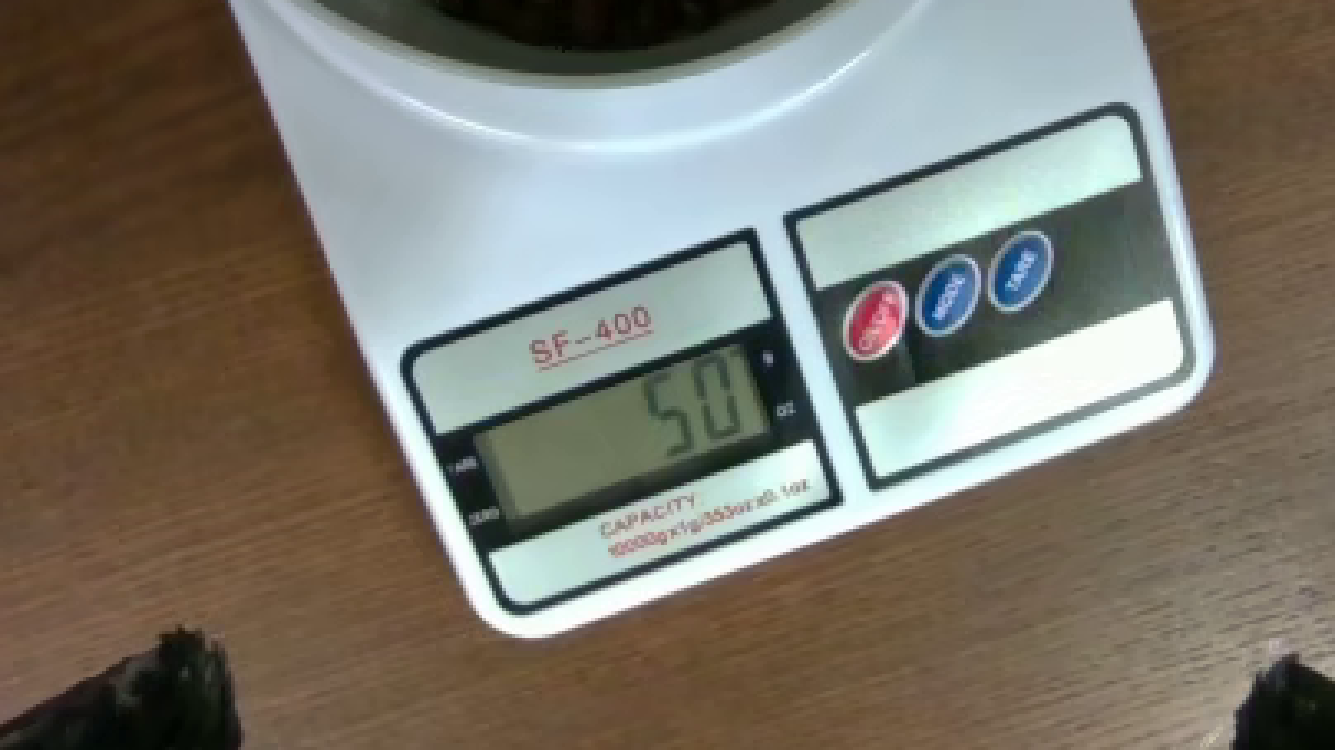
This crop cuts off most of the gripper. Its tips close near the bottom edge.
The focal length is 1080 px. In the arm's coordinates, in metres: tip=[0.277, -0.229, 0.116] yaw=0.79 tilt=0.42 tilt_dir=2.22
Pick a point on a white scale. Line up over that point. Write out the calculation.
White scale: pixel (741, 318)
Where the gripper would land: (714, 487)
Error right in the image ≈ 0.004 m
Error up in the image ≈ 0.033 m
Image right, in the arm's axes = (cos(yaw), sin(yaw)) = (cos(0.79), sin(0.79)) = (0.704, 0.710)
Image up, in the arm's axes = (-sin(yaw), cos(yaw)) = (-0.710, 0.704)
Move = error right × image right + error up × image up = 0.004 × (0.704, 0.710) + 0.033 × (-0.710, 0.704) = (-0.021, 0.026) m
Target = tip + move = (0.277, -0.229) + (-0.021, 0.026) = (0.256, -0.203) m
Length of the move = √((-0.021)² + 0.026²) = 0.033 m
Lined up before moving (within 0.02 m)? 0.033 ≥ 0.02, so no
